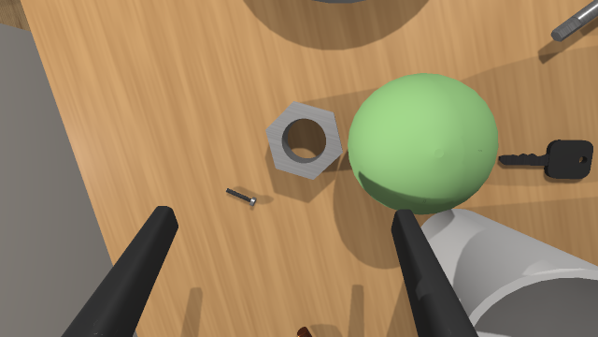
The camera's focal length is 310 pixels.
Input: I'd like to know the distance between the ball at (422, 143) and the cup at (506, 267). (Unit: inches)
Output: roughly 2.0 in
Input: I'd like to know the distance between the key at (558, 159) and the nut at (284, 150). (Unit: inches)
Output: roughly 6.0 in
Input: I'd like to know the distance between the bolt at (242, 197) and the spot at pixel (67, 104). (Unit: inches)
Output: roughly 5.2 in
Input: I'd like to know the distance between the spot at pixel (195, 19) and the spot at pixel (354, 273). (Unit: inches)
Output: roughly 7.3 in
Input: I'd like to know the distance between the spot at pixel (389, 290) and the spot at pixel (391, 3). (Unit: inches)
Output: roughly 6.8 in
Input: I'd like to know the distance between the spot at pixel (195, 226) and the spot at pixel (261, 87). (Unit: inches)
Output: roughly 4.0 in
